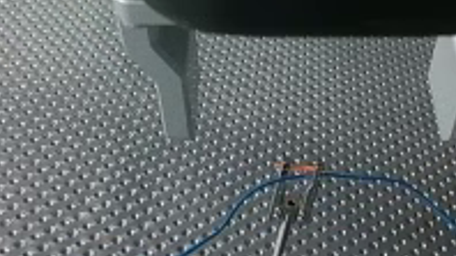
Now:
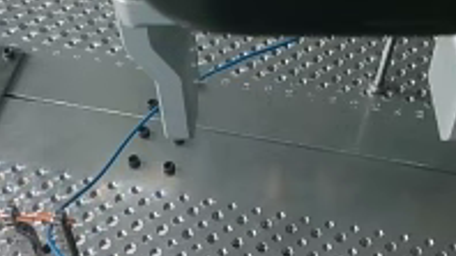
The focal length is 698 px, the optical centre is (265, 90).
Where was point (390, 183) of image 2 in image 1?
out of view
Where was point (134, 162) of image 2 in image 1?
out of view
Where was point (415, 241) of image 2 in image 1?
out of view
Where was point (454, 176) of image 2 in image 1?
out of view
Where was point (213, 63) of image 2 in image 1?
out of view
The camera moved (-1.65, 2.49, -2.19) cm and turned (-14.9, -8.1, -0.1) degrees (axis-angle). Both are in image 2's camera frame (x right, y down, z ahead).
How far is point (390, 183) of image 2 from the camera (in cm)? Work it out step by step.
In image 1: out of view, so can't triangulate
Estimated depth: about 58.7 cm
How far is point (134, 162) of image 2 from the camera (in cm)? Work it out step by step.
In image 1: out of view, so can't triangulate
Estimated depth: about 58.4 cm
